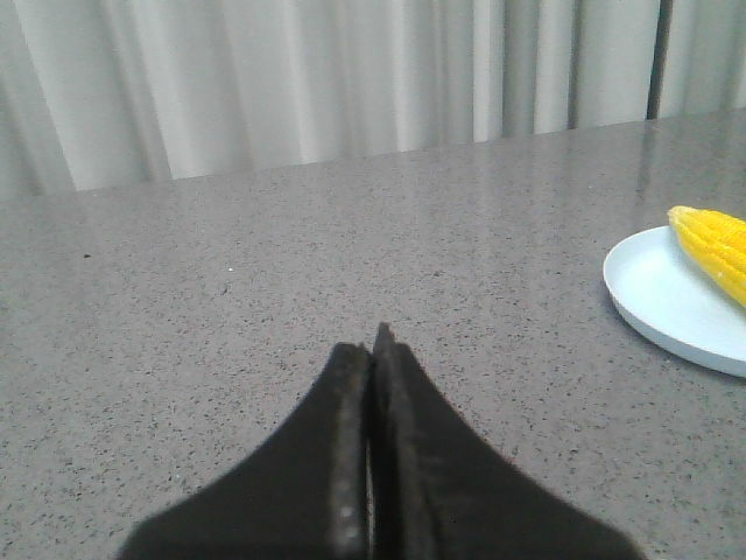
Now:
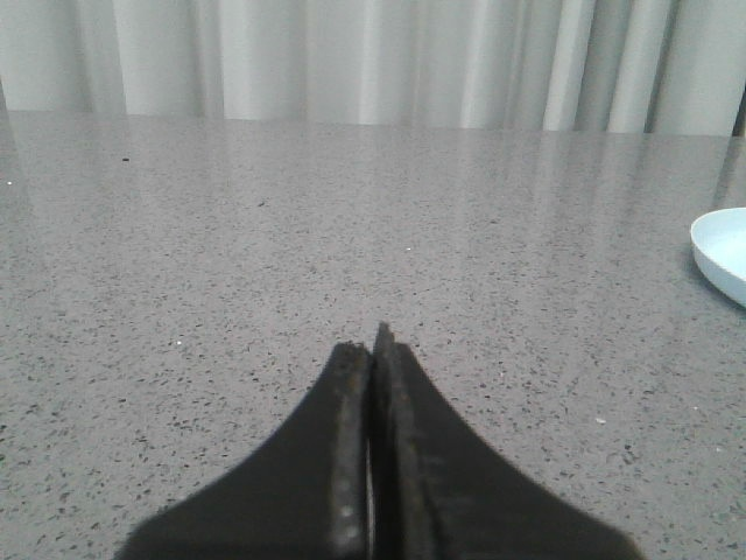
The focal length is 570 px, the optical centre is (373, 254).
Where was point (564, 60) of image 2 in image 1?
[484, 75]
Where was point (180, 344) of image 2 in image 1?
[178, 474]
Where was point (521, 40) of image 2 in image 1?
[441, 61]
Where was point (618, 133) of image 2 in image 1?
[543, 134]
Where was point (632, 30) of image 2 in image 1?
[542, 38]
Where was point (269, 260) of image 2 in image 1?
[242, 359]
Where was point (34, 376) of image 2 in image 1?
[61, 533]
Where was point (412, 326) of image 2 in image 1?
hidden
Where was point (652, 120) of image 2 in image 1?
[573, 114]
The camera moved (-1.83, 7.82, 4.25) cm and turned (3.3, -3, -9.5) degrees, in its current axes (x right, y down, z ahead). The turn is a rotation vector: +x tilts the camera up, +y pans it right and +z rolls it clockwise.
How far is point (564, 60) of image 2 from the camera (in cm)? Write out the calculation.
In image 1: (484, 75)
Lens distortion: small
Corrected for the turn = (484, 75) rotated by (-3.3, 3, 9.5) degrees = (539, 131)
Parallax in y = 131 - 60 = 71 px
Pixels from centre = 131 - 254 = -123 px
Depth = (focal length * move down - pixels from centre * move ahead) / parallax = (570 * 7.82 - (-123) * 4.25) / 71 = (4457.4 - (-522.75)) / 71 = 4980.15 / 71 = 70.1 cm
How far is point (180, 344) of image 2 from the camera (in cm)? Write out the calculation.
In image 1: (178, 474)
Lens distortion: small
Corrected for the turn = (178, 474) rotated by (-3.3, 3, 9.5) degrees = (170, 475)
Parallax in y = 475 - 344 = 131 px
Pixels from centre = 475 - 254 = 221 px
Depth = (focal length * move down - pixels from centre * move ahead) / parallax = (570 * 7.82 - 221 * 4.25) / 131 = (4457.4 - 939.25) / 131 = 3518.15 / 131 = 26.9 cm
